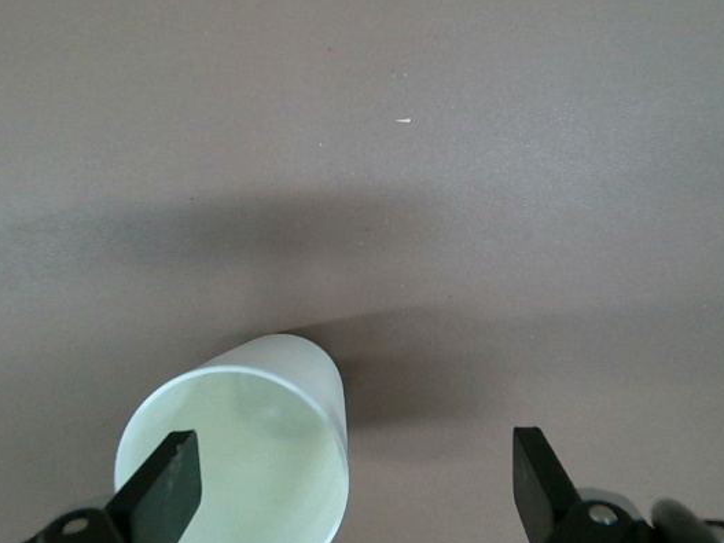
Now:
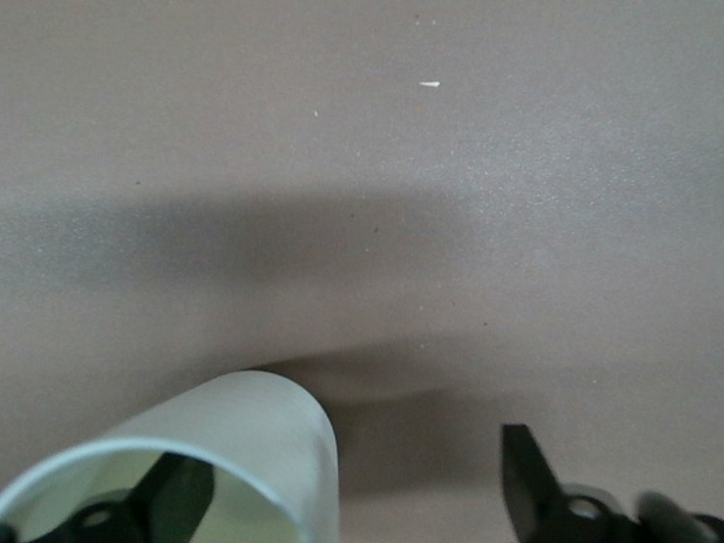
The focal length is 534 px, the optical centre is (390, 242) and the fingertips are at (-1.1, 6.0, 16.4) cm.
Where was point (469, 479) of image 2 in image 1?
[448, 414]
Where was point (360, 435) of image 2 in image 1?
[360, 381]
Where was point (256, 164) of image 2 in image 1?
[274, 181]
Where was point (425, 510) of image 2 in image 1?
[412, 437]
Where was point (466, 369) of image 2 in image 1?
[439, 331]
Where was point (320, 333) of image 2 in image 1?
[328, 305]
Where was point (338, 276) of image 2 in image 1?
[340, 264]
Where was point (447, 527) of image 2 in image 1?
[430, 449]
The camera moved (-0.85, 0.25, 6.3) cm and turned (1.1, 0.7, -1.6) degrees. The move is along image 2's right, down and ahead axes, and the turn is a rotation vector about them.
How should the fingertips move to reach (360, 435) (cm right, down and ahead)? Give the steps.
In image 1: (360, 381)
Lens distortion: small
Corrected for the turn = (360, 381) rotated by (-1.1, -0.7, 1.6) degrees = (349, 391)
Disparity in y = 391 - 435 = -44 px
Pixels from centre = 391 - 242 = 149 px
Depth = (focal length × move down - pixels from centre × move ahead) / disparity = (534 × 0.25 - 149 × 6.3) / (-44) = (133.5 - 938.7) / (-44) = -805.2 / (-44) = 18.3 cm
Right of the camera = (x - centre x) × depth / focal length = (360 - 390) × 18.3 / 534 = -1.0 cm
Down from the camera = (y - centre y) × depth / focal length = (435 - 242) × 18.3 / 534 = 6.6 cm
From the fingertips = (right, down, depth) - fingertips = (-1.0, 6.6, 18.3) - (-1.1, 6.0, 16.4) = (0.1, 0.6, 1.9) cm
Between the fingers? no
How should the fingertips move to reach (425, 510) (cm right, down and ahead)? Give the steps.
In image 1: (412, 437)
Lens distortion: small
Corrected for the turn = (412, 437) rotated by (-1.1, -0.7, 1.6) degrees = (400, 449)
Disparity in y = 449 - 510 = -61 px
Pixels from centre = 449 - 242 = 207 px
Depth = (focal length × move down - pixels from centre × move ahead) / disparity = (534 × 0.25 - 207 × 6.3) / (-61) = (133.5 - 1304.1) / (-61) = -1170.6 / (-61) = 19.2 cm
Right of the camera = (x - centre x) × depth / focal length = (425 - 390) × 19.2 / 534 = 1.3 cm
Down from the camera = (y - centre y) × depth / focal length = (510 - 242) × 19.2 / 534 = 9.6 cm
From the fingertips = (right, down, depth) - fingertips = (1.3, 9.6, 19.2) - (-1.1, 6.0, 16.4) = (2.4, 3.6, 2.8) cm
Between the fingers? no
